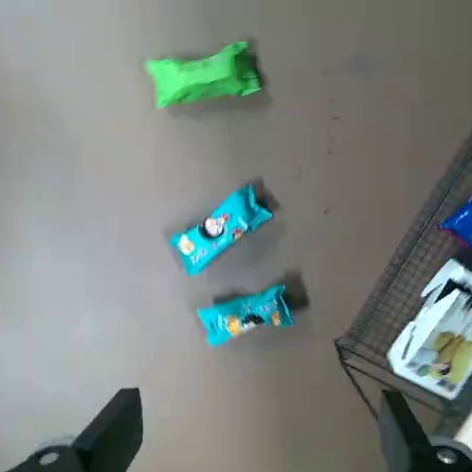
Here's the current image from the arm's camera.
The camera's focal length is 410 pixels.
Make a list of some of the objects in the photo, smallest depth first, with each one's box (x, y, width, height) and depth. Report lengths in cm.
green snack packet: [144, 42, 118, 66]; 46.1 cm
blue plastic package: [171, 184, 101, 91]; 49.5 cm
blue plastic package: [197, 284, 97, 62]; 51.4 cm

